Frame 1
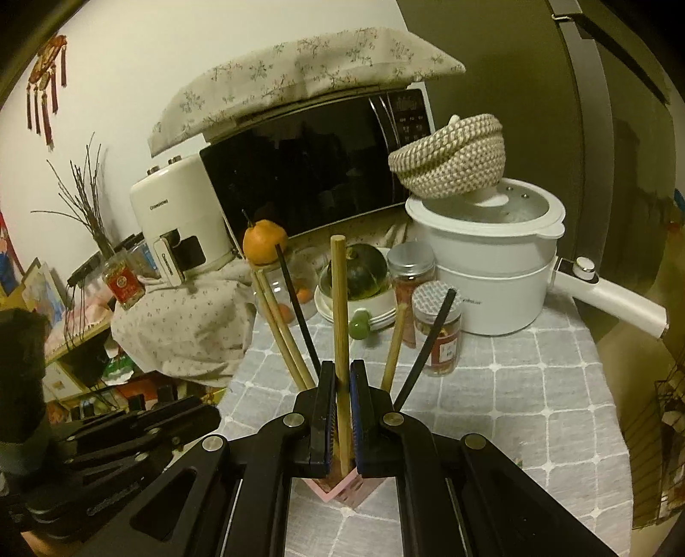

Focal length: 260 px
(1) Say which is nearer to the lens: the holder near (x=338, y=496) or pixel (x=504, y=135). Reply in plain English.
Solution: The holder near (x=338, y=496) is nearer.
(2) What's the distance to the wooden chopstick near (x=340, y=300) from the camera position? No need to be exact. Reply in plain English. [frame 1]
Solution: Looks like 11 cm.
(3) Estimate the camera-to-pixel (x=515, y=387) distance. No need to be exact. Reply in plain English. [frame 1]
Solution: Maybe 27 cm.
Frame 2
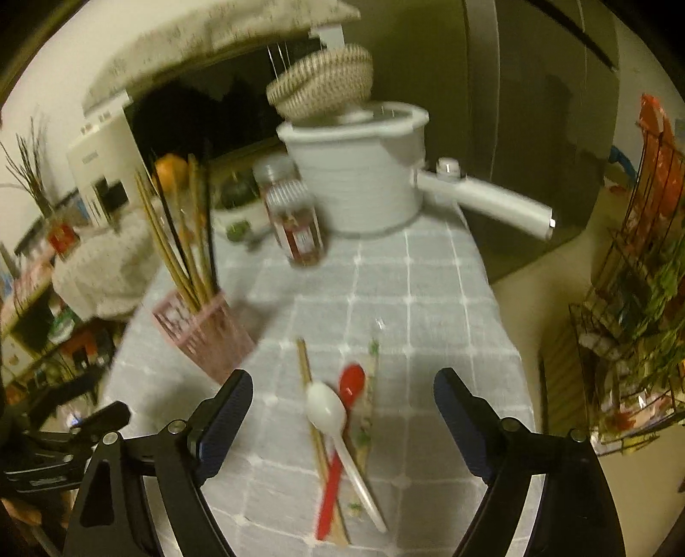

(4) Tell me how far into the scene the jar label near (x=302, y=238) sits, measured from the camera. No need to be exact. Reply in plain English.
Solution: Close to 34 cm.
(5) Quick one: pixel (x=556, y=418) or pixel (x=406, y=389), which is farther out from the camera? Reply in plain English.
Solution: My answer is pixel (x=556, y=418).
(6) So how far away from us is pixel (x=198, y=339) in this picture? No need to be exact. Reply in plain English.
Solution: It's about 23 cm away.
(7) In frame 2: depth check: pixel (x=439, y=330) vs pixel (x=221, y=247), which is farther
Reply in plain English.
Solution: pixel (x=221, y=247)
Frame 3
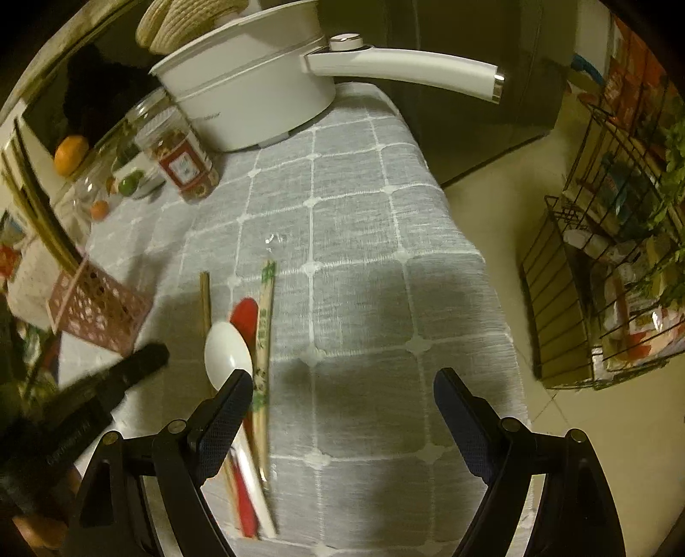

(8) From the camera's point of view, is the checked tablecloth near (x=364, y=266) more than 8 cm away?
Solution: yes
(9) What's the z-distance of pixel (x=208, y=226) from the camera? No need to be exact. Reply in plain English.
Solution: Roughly 25 cm.
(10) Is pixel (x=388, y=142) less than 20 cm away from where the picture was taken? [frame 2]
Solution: no
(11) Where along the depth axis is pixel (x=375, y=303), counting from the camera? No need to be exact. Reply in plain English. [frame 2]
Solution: It's roughly 32 cm from the lens.
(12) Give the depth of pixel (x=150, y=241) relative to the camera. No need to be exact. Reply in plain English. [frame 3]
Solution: About 26 cm.
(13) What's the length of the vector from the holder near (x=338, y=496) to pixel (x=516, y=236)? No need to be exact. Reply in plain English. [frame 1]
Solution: Looks like 30 cm.
